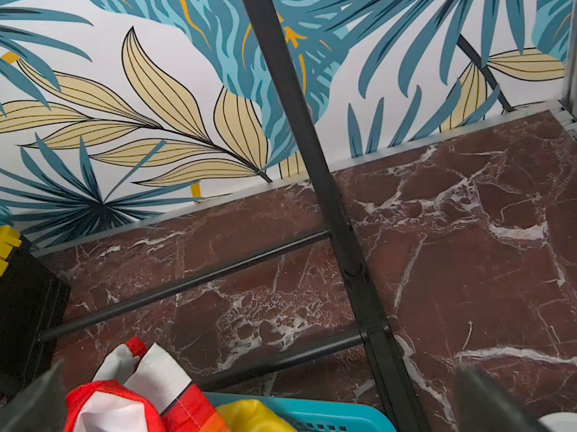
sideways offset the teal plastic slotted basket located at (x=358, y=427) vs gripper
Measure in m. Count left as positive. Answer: -0.089
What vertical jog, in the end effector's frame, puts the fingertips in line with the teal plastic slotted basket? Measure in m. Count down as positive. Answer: +0.266
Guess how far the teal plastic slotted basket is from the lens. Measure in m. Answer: 0.353
